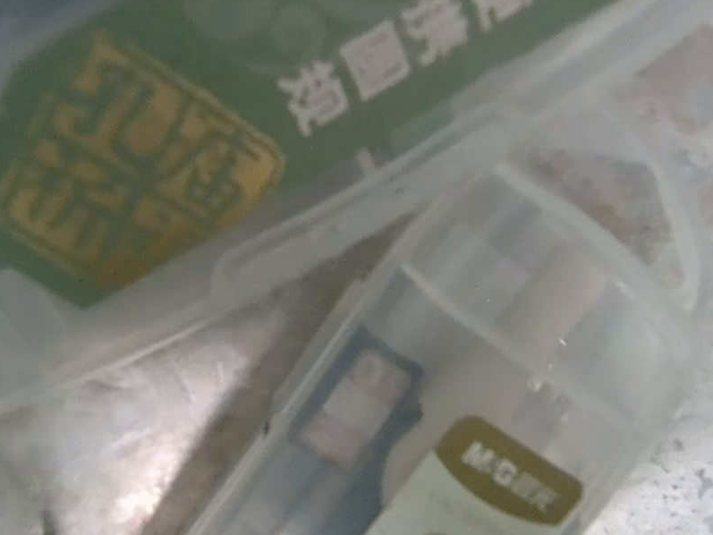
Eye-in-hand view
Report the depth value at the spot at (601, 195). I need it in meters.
Roughly 0.086 m.
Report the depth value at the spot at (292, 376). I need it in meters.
Roughly 0.085 m.
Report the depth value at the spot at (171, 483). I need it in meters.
Roughly 0.088 m.
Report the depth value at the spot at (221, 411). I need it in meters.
Roughly 0.086 m.
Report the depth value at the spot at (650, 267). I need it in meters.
Roughly 0.091 m.
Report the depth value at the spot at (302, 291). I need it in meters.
Roughly 0.082 m.
